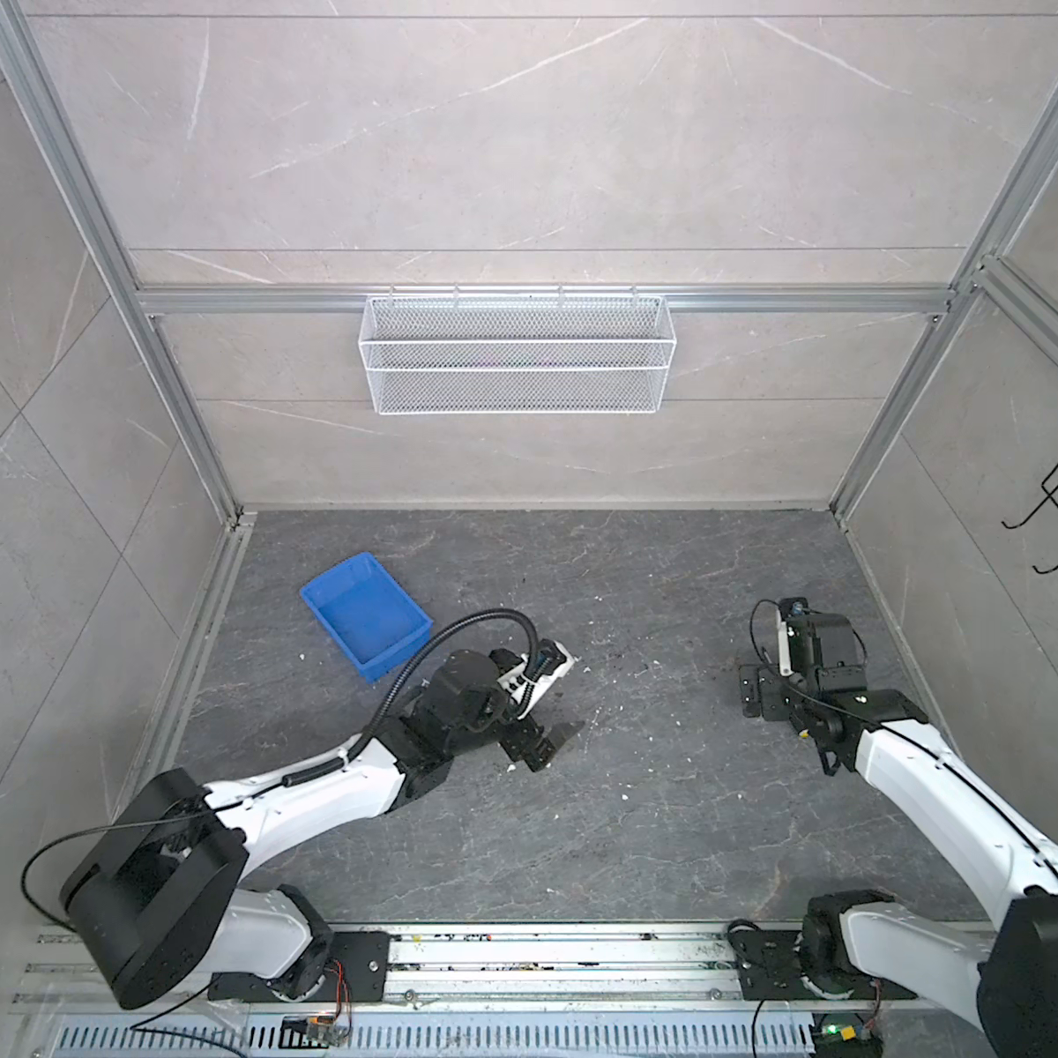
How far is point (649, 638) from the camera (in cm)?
105.3
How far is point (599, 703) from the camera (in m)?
0.975
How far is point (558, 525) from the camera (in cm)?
121.0
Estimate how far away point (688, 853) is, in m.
0.838
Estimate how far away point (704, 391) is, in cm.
106.8
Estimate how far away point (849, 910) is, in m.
0.648
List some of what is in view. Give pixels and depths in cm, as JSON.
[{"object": "blue plastic bin", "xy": [381, 628], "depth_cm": 107.6}]
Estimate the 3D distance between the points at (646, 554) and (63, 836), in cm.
94.4
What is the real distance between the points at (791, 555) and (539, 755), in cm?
67.8
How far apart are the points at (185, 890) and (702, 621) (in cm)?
85.1
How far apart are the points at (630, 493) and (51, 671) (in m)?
0.968
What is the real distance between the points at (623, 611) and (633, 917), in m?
0.464
